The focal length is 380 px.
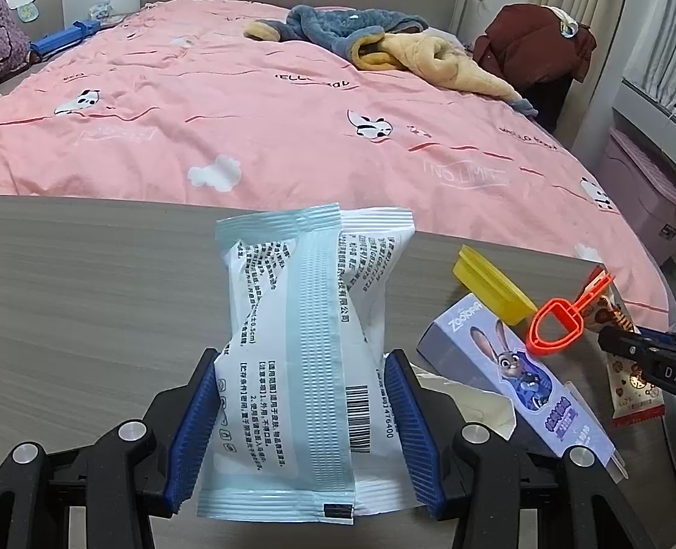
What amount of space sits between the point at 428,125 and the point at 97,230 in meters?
0.539

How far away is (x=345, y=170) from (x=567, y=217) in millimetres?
378

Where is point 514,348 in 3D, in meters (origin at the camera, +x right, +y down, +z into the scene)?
(0.109, 0.045, 0.211)

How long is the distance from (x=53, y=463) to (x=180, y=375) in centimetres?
13.8

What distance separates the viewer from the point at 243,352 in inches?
4.19

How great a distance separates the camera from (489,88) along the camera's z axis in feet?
3.188

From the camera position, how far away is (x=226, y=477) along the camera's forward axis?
0.331 ft

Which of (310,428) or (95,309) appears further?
(95,309)

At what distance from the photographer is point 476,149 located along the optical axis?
552 mm

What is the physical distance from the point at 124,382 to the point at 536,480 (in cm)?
20.2

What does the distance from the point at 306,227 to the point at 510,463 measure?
0.103 meters

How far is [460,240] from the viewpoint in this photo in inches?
12.63

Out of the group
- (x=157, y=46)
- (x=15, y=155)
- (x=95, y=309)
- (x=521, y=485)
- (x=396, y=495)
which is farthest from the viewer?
(x=157, y=46)

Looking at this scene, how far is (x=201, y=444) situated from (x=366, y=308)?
6.9cm

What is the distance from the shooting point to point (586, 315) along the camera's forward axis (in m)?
0.235

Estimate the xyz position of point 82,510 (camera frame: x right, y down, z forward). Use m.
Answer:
(-0.125, 0.121, 0.128)

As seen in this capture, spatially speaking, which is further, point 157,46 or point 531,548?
point 157,46

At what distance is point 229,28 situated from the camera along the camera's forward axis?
105.0 cm

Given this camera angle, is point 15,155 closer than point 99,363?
No

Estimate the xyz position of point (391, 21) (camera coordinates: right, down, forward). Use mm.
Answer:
(200, -841, 1043)

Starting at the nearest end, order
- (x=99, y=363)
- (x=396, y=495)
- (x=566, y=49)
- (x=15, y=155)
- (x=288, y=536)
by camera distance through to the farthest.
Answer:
(x=396, y=495)
(x=288, y=536)
(x=99, y=363)
(x=15, y=155)
(x=566, y=49)

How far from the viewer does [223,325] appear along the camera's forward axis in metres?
0.222

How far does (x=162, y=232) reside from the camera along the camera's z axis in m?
0.263
